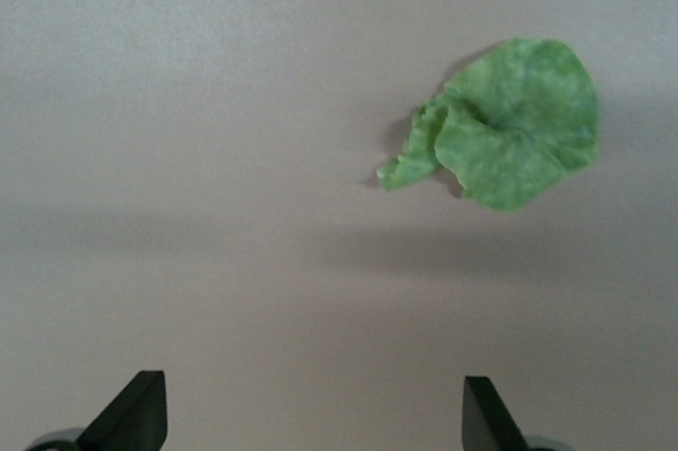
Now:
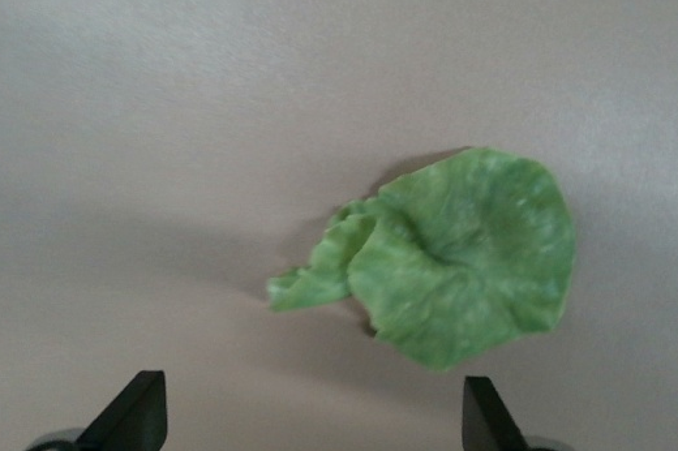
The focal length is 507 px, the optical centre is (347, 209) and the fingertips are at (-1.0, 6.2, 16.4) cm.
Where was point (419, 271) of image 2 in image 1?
[485, 138]
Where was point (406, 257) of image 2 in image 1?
[474, 130]
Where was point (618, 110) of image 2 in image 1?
out of view
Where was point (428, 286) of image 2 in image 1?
[493, 148]
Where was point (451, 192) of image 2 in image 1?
[497, 76]
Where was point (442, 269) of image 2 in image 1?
[501, 134]
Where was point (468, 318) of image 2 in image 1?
[527, 167]
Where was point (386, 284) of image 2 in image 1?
[463, 152]
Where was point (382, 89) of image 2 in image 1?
[431, 12]
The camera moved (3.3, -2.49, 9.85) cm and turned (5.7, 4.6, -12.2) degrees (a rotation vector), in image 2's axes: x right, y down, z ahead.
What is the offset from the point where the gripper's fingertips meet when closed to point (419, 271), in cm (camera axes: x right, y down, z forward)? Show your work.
Match in image 1: (485, 138)
Lens distortion: small
Corrected for the turn = (485, 138) rotated by (-5.7, -4.6, 12.2) degrees = (448, 215)
Parallax in y = 215 − 271 = -56 px
Pixels from centre = 215 − 209 = 6 px
Depth = (focal length × move down − pixels from centre × move ahead) / parallax = (507 × (-2.49) − 6 × 9.85) / (-56) = (-1262.43 − 59.1) / (-56) = -1321.53 / (-56) = 23.6 cm
Right of the camera = (x − centre x) × depth / focal length = (419 − 347) × 23.6 / 507 = 3.4 cm
Down from the camera = (y − centre y) × depth / focal length = (271 − 209) × 23.6 / 507 = 2.9 cm
From the fingertips = (right, down, depth) − fingertips = (3.4, 2.9, 23.6) − (-1.0, 6.2, 16.4) = (4.4, -3.3, 7.2) cm
Between the fingers? no
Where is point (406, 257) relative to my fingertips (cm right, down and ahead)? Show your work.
Match in image 1: (474, 130)
Lens distortion: small
Corrected for the turn = (474, 130) rotated by (-5.7, -4.6, 12.2) degrees = (439, 205)
Parallax in y = 205 − 257 = -52 px
Pixels from centre = 205 − 209 = -4 px
Depth = (focal length × move down − pixels from centre × move ahead) / parallax = (507 × (-2.49) − (-4) × 9.85) / (-52) = (-1262.43 − (-39.4)) / (-52) = -1223.03 / (-52) = 23.5 cm
Right of the camera = (x − centre x) × depth / focal length = (406 − 347) × 23.5 / 507 = 2.7 cm
Down from the camera = (y − centre y) × depth / focal length = (257 − 209) × 23.5 / 507 = 2.2 cm
From the fingertips = (right, down, depth) − fingertips = (2.7, 2.2, 23.5) − (-1.0, 6.2, 16.4) = (3.7, -4.0, 7.1) cm
Between the fingers? no
